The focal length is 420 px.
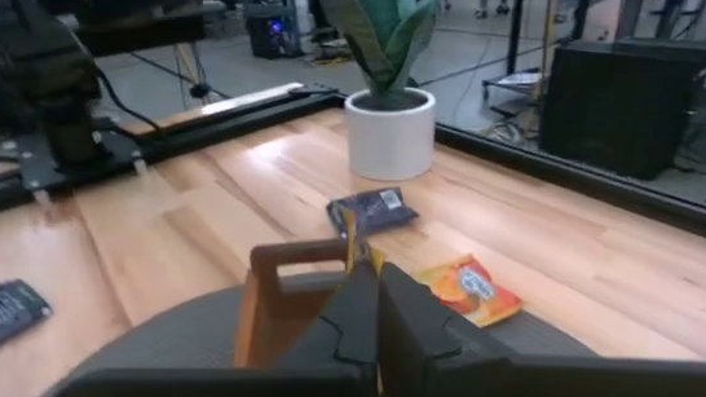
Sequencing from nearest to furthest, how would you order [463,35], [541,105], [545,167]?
[545,167], [541,105], [463,35]

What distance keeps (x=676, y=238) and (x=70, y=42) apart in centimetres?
58.9

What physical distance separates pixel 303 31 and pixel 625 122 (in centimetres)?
396.7

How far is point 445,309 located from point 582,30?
3282 millimetres

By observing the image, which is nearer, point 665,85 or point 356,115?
point 356,115

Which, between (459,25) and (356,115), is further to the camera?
(459,25)

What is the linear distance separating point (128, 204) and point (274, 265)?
27.1 centimetres

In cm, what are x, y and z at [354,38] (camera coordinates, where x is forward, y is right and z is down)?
(39.4, 0.2, -14.9)

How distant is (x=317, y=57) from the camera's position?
15.679ft

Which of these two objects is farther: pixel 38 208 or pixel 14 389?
pixel 38 208

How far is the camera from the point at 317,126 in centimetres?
60.3

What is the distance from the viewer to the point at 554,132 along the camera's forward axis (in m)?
2.257

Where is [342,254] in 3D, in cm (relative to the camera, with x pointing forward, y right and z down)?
(24.5, -0.7, 3.3)

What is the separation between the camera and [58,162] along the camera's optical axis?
0.470m

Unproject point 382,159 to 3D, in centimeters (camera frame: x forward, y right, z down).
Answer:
(43.8, 3.0, -4.0)

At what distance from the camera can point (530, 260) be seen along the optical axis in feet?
1.069

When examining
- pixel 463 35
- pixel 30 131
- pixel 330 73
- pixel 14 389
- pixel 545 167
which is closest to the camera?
pixel 14 389

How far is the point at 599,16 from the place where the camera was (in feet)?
9.639

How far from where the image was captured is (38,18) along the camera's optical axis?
401 mm

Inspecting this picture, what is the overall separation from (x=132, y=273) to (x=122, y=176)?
0.209 meters

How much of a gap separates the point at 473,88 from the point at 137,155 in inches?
129.73

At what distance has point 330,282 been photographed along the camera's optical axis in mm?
260

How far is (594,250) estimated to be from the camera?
333 mm
